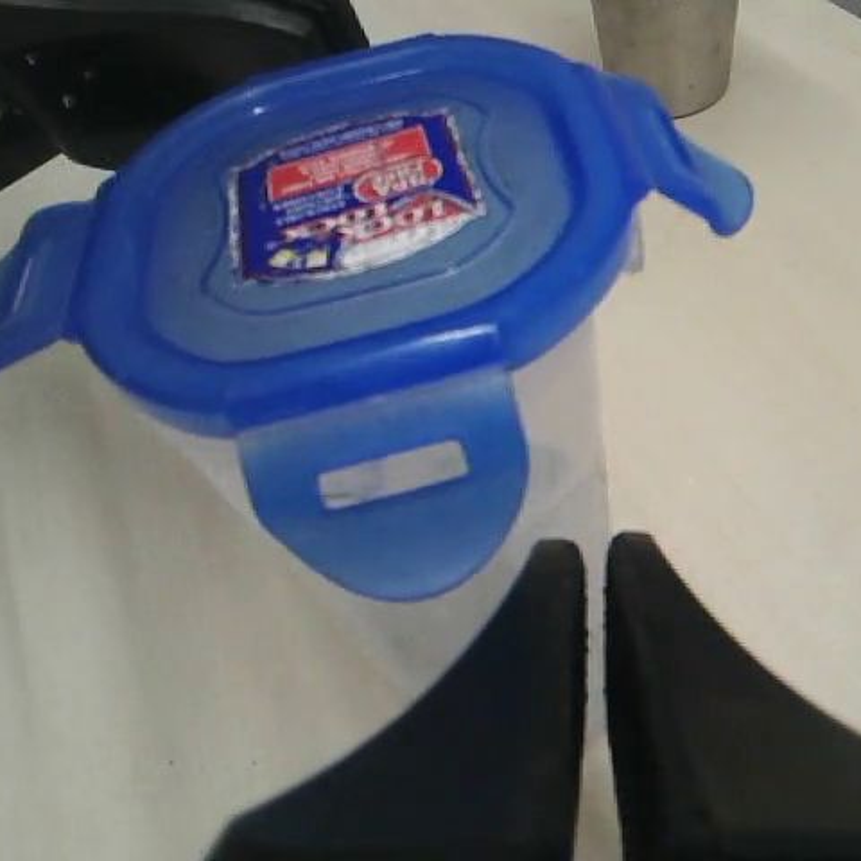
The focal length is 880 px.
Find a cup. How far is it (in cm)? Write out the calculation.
Position in the image: (666, 45)
Edge pixels: (601, 59), (732, 59)
Size in the image = 732 - 601 = 131 px
Real size ~ 6.5 cm
Distance from the camera = focal length * real size / size in the image = 880 * 6.5 / 131 = 43.7 cm
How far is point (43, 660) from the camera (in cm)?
28.4
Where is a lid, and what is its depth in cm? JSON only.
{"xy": [345, 214], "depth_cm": 13.4}
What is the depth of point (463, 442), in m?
0.118
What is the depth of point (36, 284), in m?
0.138
